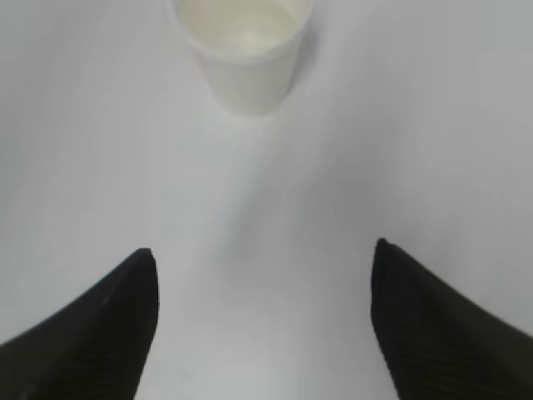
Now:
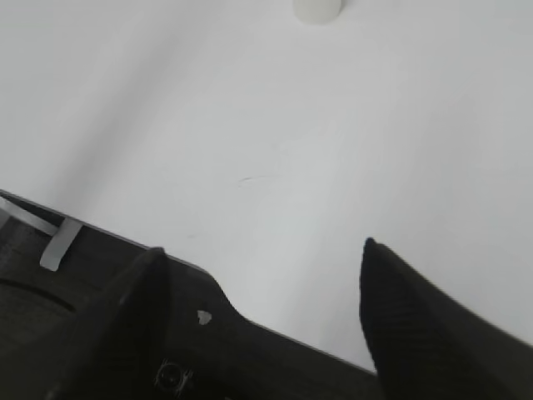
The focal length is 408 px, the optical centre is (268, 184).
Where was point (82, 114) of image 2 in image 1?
out of view
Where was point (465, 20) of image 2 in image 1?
[499, 108]
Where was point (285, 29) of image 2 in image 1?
[205, 128]
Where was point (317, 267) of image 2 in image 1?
out of view
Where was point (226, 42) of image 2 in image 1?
[103, 155]
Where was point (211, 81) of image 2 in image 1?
[77, 241]
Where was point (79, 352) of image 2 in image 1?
on the gripper
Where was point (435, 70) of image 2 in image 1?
[456, 212]
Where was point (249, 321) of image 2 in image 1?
out of view
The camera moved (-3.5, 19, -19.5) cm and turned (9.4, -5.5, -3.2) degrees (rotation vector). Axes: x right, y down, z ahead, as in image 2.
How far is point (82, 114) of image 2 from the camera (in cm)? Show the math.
Same point in image 1: out of view, so can't triangulate
Depth ≈ 45.5 cm
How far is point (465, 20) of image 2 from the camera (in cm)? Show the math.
Same point in image 1: (499, 108)
Lens distortion: small
Corrected for the turn = (499, 108) rotated by (-9.4, 5.5, 3.2) degrees = (552, 188)
Disparity in y = 188 − 20 = 168 px
Pixels from centre = 188 − 184 = 4 px
Depth = (focal length × move down − pixels from centre × move ahead) ÷ disparity = (408 × 19 − 4 × (-19.5)) ÷ 168 = (7752 − (-78)) ÷ 168 = 7830 ÷ 168 = 46.6 cm
